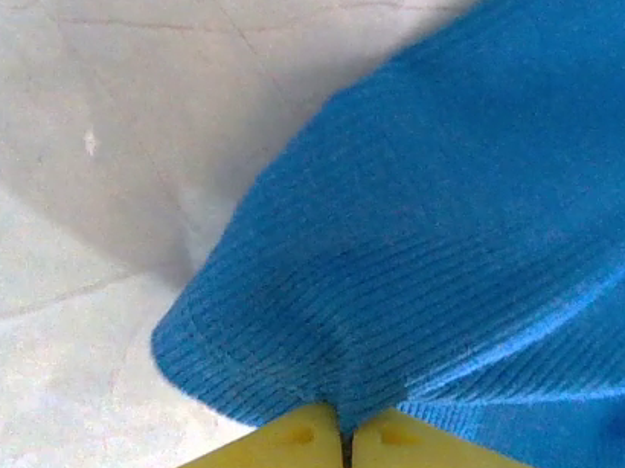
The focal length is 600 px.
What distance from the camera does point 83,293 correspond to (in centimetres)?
10.4

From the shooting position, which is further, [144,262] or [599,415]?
[599,415]

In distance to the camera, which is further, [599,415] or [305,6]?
[599,415]

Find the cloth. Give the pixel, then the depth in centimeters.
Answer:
(551, 180), 9.0 centimeters

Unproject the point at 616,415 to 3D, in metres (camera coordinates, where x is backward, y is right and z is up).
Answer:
(-0.139, 0.072, -0.043)

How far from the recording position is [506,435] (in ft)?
0.43

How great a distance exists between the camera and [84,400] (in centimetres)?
12.1

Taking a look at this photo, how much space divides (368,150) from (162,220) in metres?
0.04

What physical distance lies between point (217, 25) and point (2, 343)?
0.230 feet

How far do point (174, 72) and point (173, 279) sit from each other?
1.49 inches

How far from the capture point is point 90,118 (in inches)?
3.30

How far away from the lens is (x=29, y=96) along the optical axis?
0.08m

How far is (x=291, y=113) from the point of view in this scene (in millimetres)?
86

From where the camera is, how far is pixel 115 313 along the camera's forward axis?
0.352ft

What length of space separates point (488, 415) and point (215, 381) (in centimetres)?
6.1

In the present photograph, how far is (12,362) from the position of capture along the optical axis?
11.2 cm

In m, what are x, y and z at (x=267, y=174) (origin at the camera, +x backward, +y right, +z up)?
(-0.090, -0.007, 0.009)
